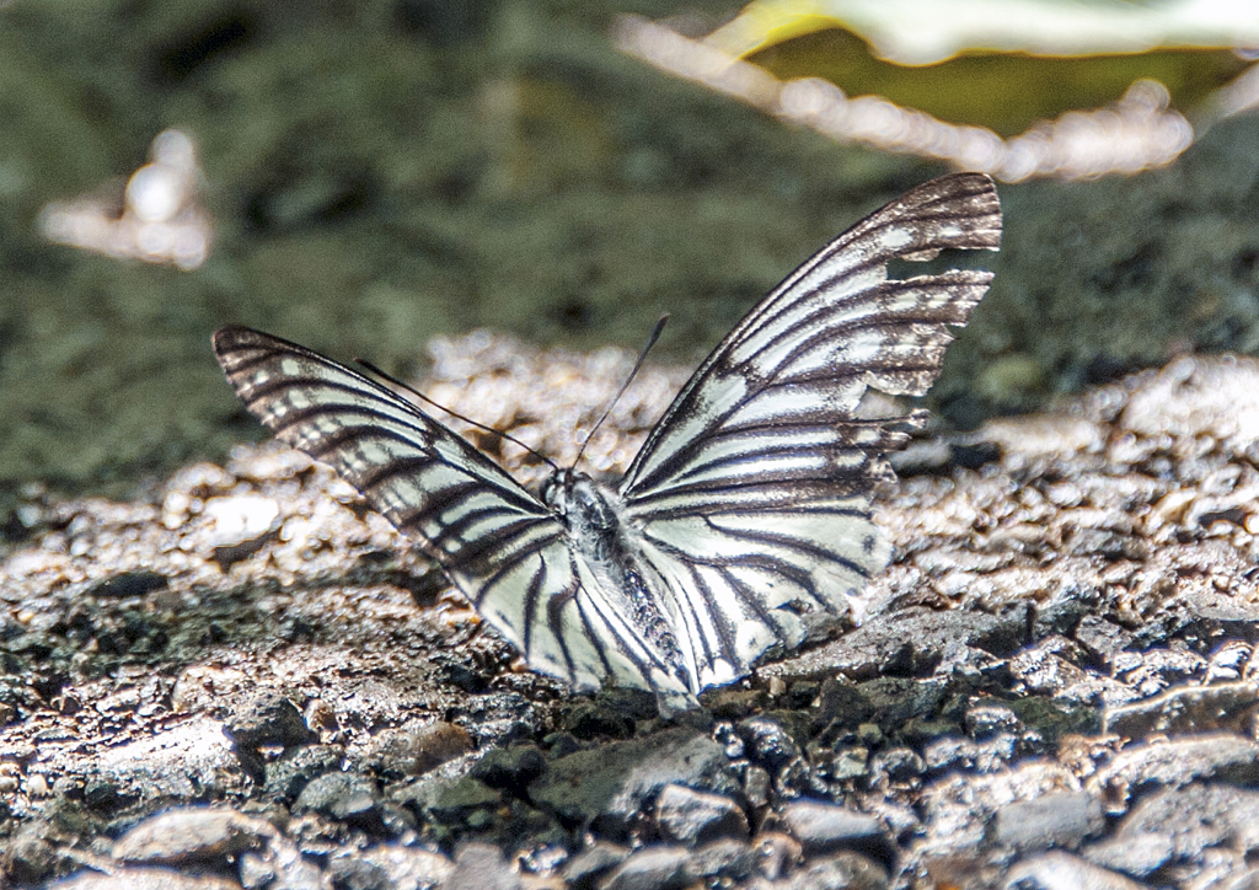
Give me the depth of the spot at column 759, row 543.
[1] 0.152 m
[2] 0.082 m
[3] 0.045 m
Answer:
1
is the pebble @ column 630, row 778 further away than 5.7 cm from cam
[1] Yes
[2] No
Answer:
1
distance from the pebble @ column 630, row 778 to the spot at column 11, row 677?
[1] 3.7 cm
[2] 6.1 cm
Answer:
2
